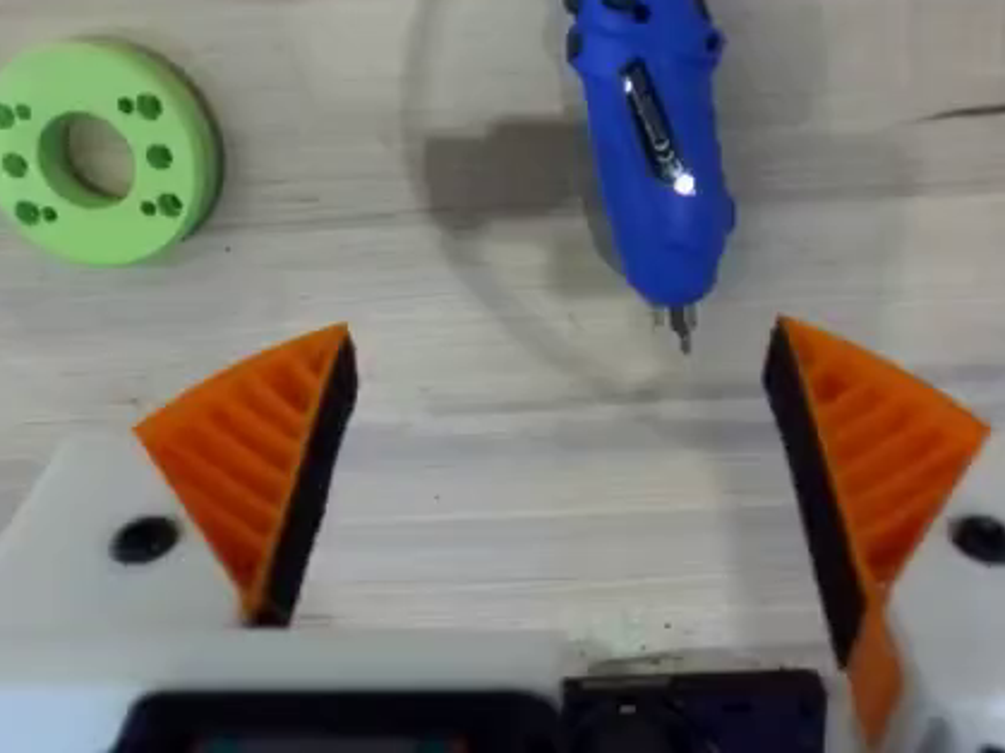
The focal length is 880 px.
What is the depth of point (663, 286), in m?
0.34
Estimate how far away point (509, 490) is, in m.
0.41
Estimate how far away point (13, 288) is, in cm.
38.2
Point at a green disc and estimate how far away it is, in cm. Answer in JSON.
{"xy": [68, 80], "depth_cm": 33.1}
